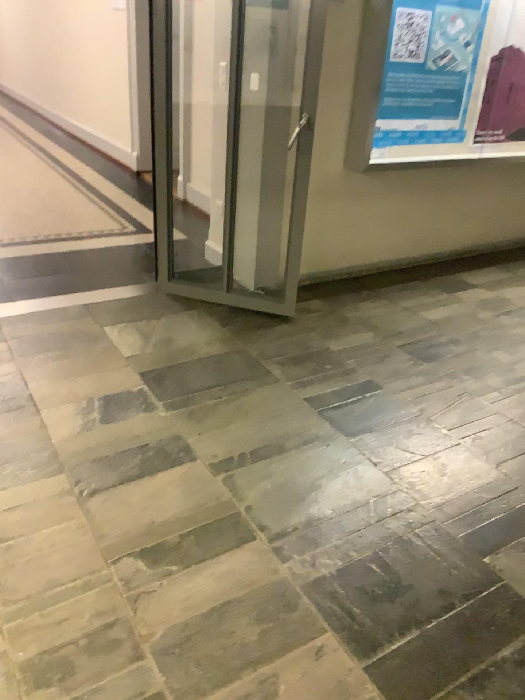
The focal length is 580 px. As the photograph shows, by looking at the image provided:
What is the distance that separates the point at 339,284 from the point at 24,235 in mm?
2260

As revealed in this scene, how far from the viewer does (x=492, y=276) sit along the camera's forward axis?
13.8 feet

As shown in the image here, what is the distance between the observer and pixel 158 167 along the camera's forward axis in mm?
3455

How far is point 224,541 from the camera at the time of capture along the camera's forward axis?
1.83 m

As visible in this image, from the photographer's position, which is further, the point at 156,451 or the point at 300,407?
the point at 300,407

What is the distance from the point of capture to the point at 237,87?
2889 millimetres

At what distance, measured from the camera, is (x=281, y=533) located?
1.88 metres

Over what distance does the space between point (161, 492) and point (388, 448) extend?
915mm

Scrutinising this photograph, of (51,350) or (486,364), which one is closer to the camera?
(51,350)

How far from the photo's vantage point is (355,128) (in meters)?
3.39

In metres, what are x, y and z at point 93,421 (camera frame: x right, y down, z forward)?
(-0.67, 0.32, 2.33)

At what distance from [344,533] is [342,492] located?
0.20 metres

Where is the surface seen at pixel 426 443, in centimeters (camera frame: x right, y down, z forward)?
(67, 41, 238)

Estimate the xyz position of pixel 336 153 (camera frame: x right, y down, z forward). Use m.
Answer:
(0.44, -1.12, 3.45)

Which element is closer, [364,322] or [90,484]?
[90,484]

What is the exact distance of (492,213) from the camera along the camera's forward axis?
452 cm

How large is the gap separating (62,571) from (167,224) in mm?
2372

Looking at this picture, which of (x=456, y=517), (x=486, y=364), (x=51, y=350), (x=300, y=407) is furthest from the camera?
(x=486, y=364)

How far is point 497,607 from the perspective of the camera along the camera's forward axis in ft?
5.56

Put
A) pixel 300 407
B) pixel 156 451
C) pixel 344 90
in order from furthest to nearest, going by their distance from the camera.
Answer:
pixel 344 90 → pixel 300 407 → pixel 156 451

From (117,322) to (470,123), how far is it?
2.71 meters

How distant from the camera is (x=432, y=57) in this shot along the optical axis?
3.53 metres

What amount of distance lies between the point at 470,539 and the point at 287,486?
63cm
